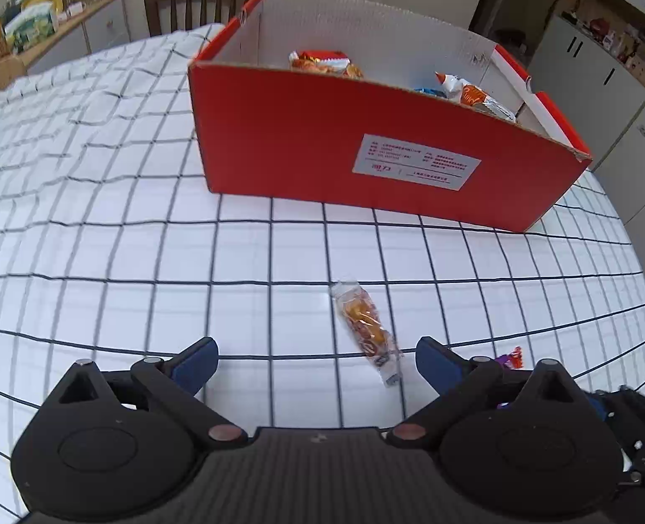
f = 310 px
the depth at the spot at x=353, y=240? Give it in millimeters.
218 mm
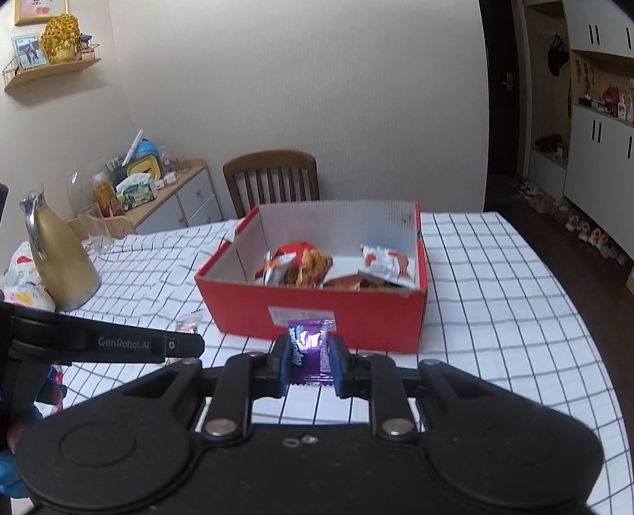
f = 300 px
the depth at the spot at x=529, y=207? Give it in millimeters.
2094 mm
